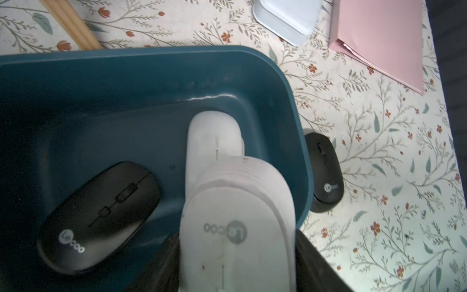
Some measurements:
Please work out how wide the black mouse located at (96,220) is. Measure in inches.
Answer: 2.2 inches
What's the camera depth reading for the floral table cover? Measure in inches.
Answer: 10.1 inches
